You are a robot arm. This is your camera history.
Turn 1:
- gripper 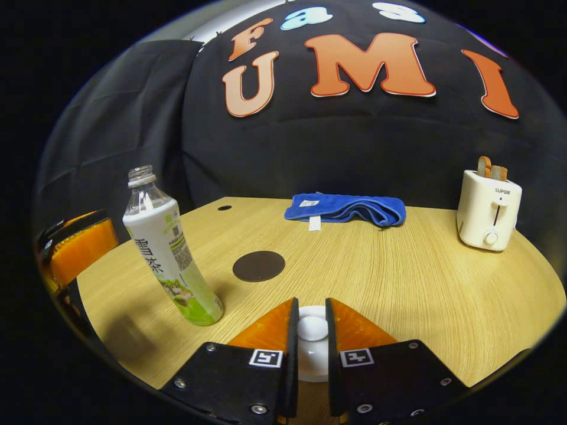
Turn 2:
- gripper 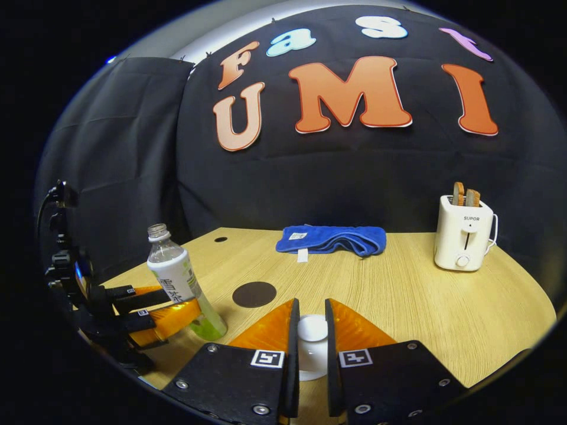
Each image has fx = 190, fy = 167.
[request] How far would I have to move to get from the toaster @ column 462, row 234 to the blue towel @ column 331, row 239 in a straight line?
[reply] 13.9 in
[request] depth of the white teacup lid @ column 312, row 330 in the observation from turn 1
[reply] 4.0 in
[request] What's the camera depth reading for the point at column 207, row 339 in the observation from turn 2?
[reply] 8.7 in
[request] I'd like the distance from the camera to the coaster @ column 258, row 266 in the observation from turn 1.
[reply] 12.5 in
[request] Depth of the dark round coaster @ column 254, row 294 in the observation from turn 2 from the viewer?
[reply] 14.3 in
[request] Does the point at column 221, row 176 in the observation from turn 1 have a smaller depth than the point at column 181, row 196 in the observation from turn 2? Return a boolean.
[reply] True
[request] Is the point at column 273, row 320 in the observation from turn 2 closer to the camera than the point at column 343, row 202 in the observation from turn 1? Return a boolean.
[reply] True
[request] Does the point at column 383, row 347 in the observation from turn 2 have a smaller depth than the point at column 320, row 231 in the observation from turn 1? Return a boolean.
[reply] True
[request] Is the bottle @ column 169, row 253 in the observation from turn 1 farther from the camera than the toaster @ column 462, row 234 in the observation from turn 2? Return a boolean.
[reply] False
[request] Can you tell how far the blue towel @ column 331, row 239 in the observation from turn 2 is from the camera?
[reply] 20.5 in
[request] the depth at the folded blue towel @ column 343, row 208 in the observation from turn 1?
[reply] 18.6 in
